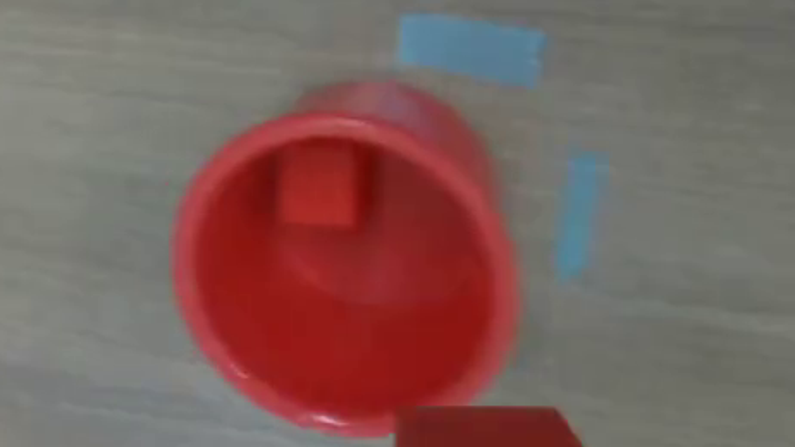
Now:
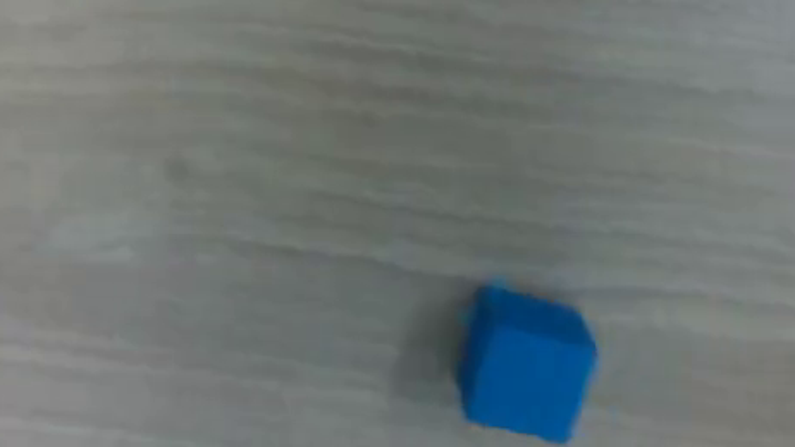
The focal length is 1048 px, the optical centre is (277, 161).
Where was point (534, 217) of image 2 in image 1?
out of view
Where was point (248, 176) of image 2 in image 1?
out of view
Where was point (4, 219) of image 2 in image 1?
out of view
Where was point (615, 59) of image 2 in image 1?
out of view
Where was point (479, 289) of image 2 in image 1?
out of view
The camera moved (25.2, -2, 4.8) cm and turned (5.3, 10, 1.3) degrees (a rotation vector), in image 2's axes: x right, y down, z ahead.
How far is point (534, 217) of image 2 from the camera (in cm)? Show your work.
Same point in image 1: out of view, so can't triangulate
Estimated depth ≈ 26.4 cm
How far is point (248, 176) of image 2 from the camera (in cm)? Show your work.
Same point in image 1: out of view, so can't triangulate
Estimated depth ≈ 26.7 cm
